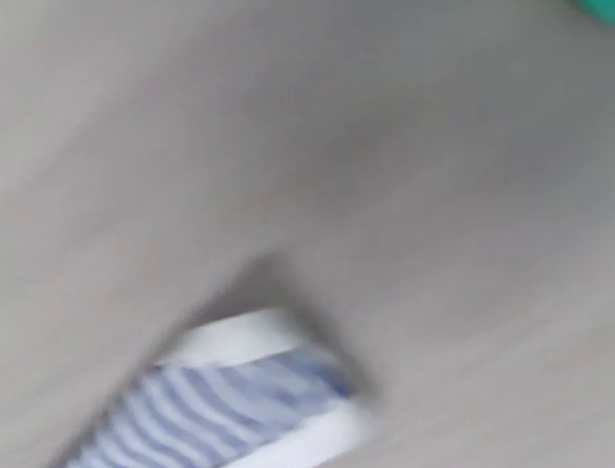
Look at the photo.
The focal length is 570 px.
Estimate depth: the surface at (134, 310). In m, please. ~0.174m
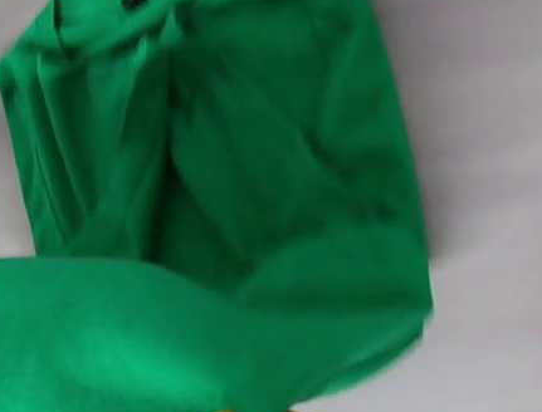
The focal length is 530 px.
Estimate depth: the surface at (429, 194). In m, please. ~0.229m
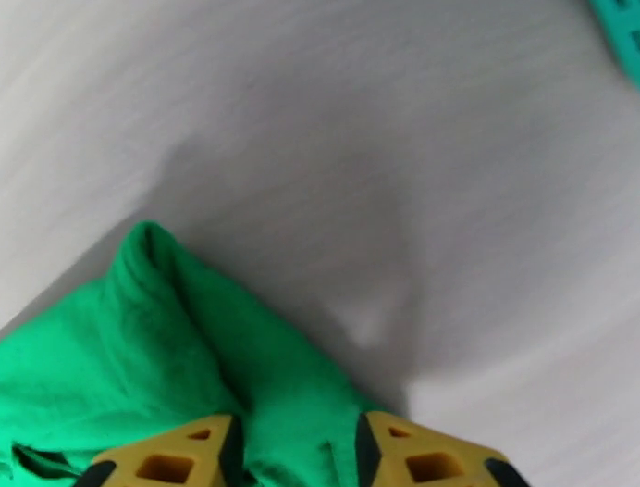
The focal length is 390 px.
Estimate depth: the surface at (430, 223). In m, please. ~0.090m
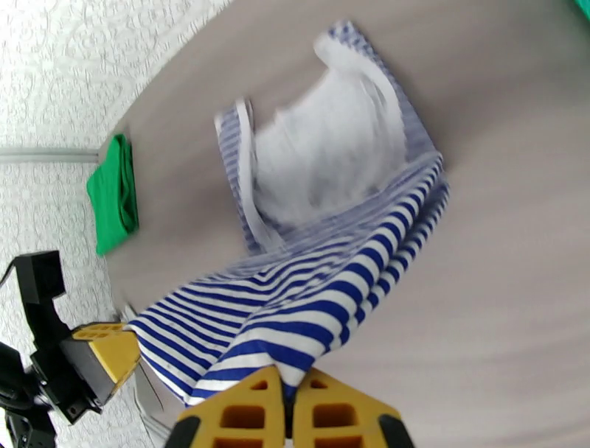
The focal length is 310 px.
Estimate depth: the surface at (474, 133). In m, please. ~0.188m
